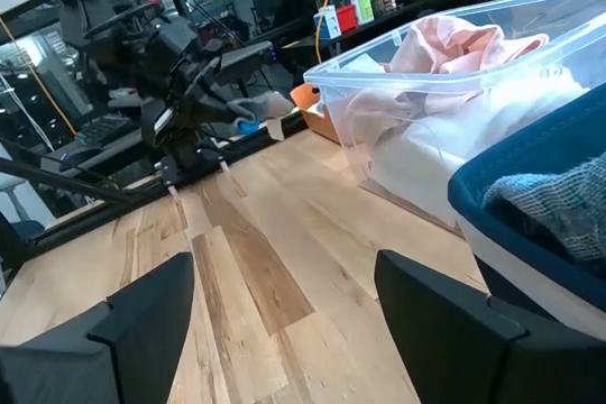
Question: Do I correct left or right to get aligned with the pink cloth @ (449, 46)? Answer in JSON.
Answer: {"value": "right"}

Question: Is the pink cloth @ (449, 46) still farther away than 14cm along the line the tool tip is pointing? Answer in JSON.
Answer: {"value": true}

